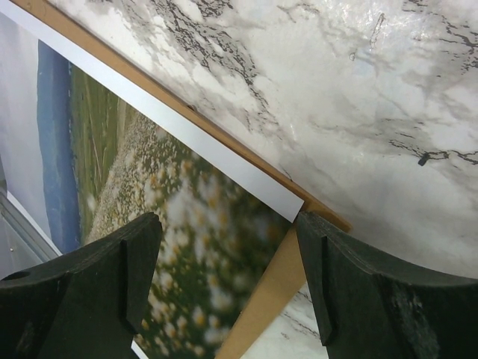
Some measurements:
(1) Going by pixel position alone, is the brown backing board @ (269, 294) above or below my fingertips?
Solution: below
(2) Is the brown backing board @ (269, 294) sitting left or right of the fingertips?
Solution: right
